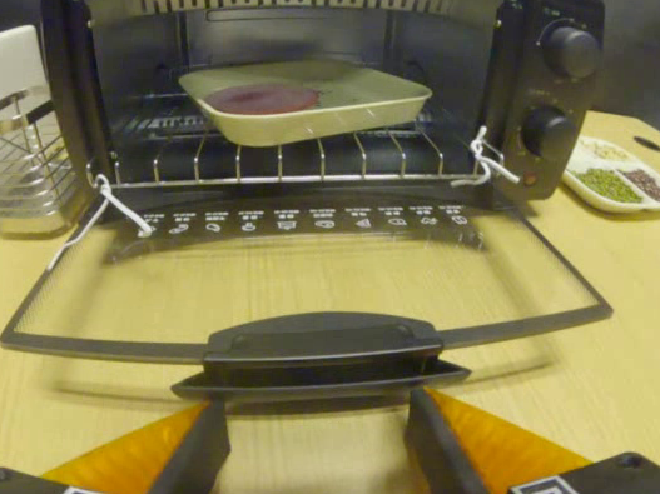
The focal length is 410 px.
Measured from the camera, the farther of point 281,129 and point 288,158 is point 288,158.
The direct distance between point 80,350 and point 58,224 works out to 18.4 centimetres.
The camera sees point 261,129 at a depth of 23.1 centimetres.
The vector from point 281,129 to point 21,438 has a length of 25.0 centimetres.
